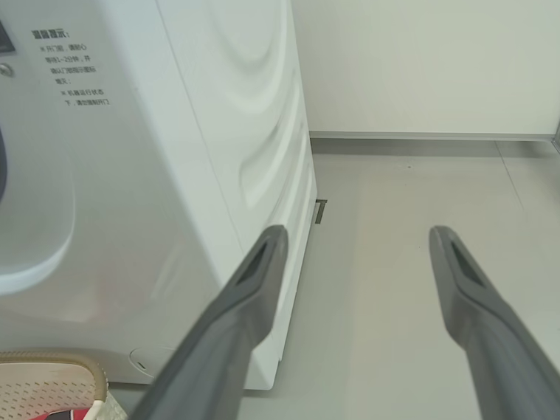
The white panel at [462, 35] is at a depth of 675 mm.
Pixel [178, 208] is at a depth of 275 mm.
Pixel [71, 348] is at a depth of 448 mm.
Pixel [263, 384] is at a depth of 444 mm.
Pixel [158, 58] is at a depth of 243 mm.
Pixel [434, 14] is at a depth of 670 mm.
